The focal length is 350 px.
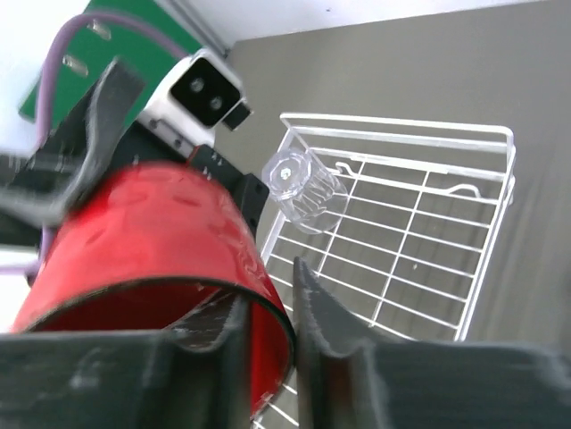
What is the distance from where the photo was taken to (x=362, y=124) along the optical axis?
0.538 m

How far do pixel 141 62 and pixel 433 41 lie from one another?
526mm

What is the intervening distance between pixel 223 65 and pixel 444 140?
8.72 inches

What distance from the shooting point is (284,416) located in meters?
0.414

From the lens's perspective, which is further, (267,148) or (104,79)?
(267,148)

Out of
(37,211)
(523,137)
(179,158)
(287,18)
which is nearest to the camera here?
(37,211)

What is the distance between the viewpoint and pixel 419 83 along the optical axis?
1.682ft

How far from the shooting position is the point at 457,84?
47.9 cm

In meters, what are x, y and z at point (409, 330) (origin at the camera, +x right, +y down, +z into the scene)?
(0.139, 0.126, 0.388)

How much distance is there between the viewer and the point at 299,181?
38.4cm

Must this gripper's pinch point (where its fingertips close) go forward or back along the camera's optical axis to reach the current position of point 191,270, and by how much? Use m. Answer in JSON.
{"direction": "back", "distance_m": 0.057}

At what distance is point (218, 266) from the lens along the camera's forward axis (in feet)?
0.324

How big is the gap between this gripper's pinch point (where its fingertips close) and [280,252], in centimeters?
37.6

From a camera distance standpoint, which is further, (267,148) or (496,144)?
(267,148)

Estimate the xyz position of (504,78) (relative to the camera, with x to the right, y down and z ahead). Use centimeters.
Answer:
(28.3, -18.0, 44.6)

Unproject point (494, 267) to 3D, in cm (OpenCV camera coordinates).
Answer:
(22.3, 5.3, 36.9)

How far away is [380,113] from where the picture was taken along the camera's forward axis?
1.735 feet

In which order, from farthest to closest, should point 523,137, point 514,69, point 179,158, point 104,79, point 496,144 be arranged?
1. point 514,69
2. point 523,137
3. point 496,144
4. point 179,158
5. point 104,79

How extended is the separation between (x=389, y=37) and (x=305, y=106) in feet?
0.587

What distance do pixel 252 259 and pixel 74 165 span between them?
4.72 inches

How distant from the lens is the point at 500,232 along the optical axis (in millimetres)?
378

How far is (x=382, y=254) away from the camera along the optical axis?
1.443 feet

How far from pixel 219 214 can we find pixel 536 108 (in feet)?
1.467

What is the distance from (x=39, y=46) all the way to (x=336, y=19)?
21.29 inches

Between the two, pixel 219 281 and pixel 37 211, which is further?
pixel 37 211

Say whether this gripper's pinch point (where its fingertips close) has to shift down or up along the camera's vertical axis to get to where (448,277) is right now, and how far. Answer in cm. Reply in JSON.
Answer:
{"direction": "down", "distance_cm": 4.7}

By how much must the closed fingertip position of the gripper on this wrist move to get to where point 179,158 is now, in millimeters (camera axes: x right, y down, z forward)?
(-70, -61, 94)
